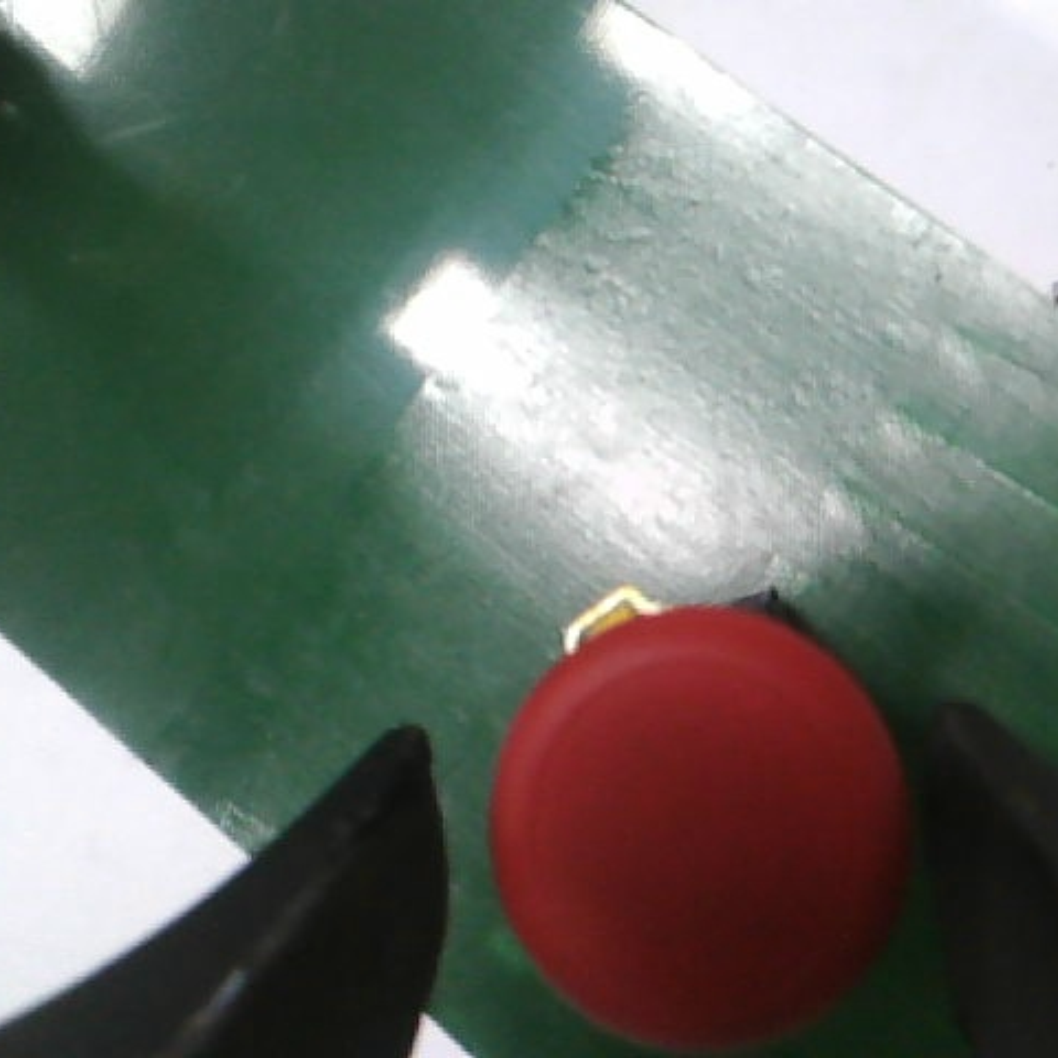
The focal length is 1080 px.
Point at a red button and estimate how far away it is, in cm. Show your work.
Position in the image: (704, 814)
Edges: (492, 827), (909, 827)
Size in pixels = 909 - 492 = 417 px
Real size ≈ 4.1 cm
Depth = focal length × real size / size in pixels = 1080 × 4.1 / 417 = 10.6 cm
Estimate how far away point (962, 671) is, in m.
0.165
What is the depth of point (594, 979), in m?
0.102
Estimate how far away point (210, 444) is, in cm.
17.6
